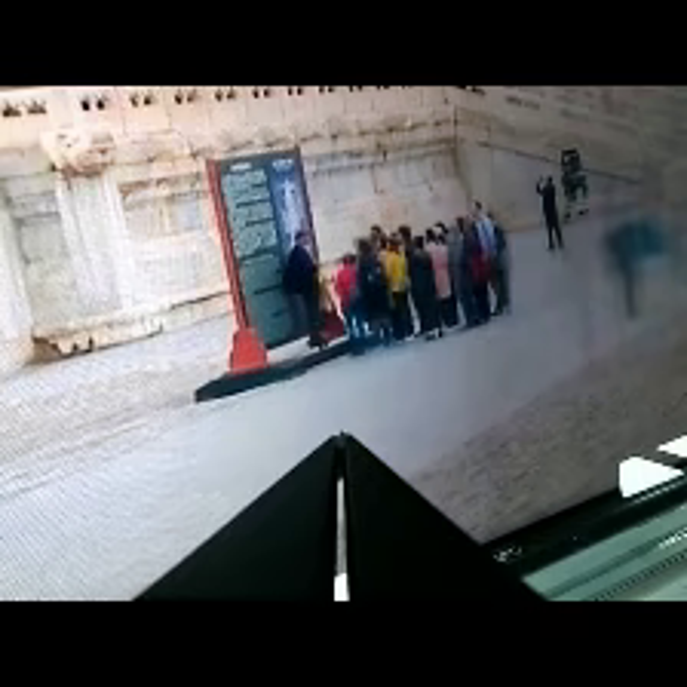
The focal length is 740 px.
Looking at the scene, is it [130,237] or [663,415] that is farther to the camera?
[663,415]

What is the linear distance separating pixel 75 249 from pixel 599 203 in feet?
0.972

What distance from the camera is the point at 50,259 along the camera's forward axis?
0.309 metres

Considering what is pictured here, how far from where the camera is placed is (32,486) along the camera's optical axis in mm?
318

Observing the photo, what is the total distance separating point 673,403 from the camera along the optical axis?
1.575 feet

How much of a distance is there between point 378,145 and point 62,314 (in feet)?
0.564

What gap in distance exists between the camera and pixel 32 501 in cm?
31.8

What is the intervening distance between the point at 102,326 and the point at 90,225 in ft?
0.143

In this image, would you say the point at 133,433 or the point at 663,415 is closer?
the point at 133,433

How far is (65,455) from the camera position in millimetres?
322

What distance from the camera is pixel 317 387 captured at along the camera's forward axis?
36.9 cm

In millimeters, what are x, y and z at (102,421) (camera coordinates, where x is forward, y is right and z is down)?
(326, -96, 29)

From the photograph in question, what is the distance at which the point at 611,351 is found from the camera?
17.78 inches

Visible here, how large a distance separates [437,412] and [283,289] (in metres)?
0.114

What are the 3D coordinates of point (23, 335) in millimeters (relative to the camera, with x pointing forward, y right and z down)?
(308, -124, -8)

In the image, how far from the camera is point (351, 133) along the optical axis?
0.359 meters

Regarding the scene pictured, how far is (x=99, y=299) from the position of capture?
1.046 ft

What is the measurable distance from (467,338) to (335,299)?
8.4 centimetres

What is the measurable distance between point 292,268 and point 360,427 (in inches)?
3.57

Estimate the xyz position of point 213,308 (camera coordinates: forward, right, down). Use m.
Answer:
(0.341, -0.050, -0.022)
